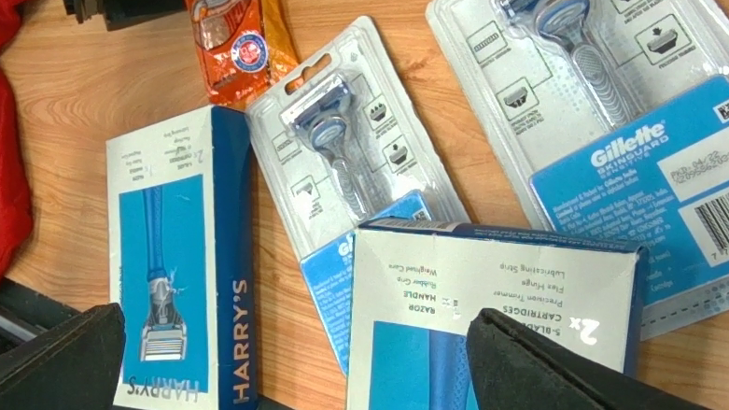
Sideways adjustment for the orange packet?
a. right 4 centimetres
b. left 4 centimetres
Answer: b.
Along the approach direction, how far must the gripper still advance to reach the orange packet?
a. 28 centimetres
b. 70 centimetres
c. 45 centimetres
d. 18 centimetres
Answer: a.
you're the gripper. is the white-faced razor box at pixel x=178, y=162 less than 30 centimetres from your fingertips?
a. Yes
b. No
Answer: a.
